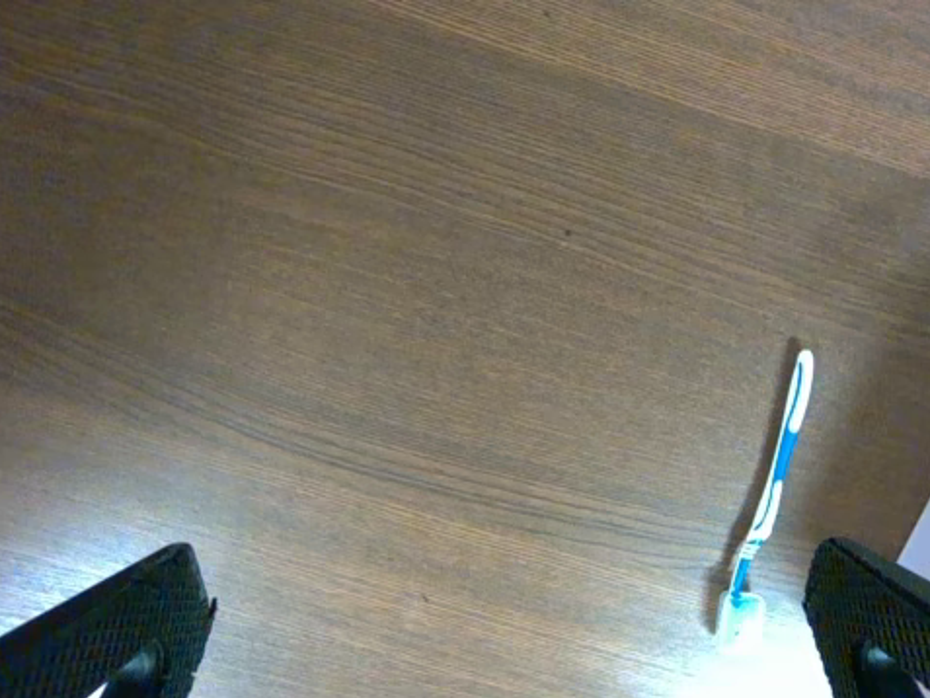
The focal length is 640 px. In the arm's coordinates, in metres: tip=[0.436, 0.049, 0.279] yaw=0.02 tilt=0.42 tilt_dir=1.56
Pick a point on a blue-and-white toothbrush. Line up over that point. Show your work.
Blue-and-white toothbrush: pixel (739, 626)
Going straight down, the gripper lands at: (506, 390)
Gap right in the picture: about 0.146 m
Gap up in the picture: about -0.146 m
Picture right, in the arm's axes = (cos(yaw), sin(yaw)) = (cos(0.02), sin(0.02)) = (1.000, 0.020)
Picture up, in the arm's axes = (-sin(yaw), cos(yaw)) = (-0.020, 1.000)
Move = gap right * picture right + gap up * picture up = 0.146 * (1.000, 0.020) + (-0.146) * (-0.020, 1.000) = (0.149, -0.143) m
Goal = tip + move = (0.436, 0.049) + (0.149, -0.143) = (0.585, -0.094) m
Length of the move = sqrt(0.149^2 + (-0.143)^2) = 0.207 m
Already lined up (within 0.02 m)? 0.207 >= 0.02, so no
